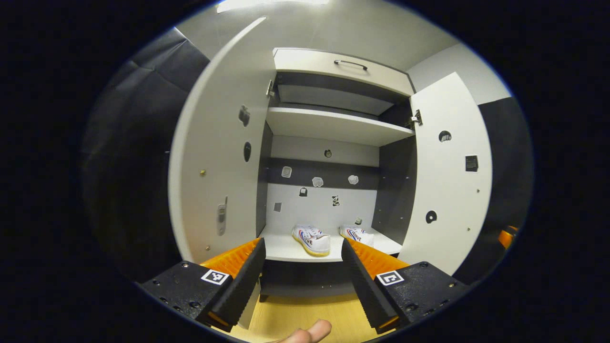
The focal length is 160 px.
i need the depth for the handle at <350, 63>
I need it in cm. 36.8 cm
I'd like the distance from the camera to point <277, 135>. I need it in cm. 63.4 cm
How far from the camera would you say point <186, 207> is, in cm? 10.3 cm
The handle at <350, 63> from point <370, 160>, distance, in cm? 48.4 cm
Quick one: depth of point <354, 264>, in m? 0.095 m
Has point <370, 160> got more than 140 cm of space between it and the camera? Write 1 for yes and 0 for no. 0
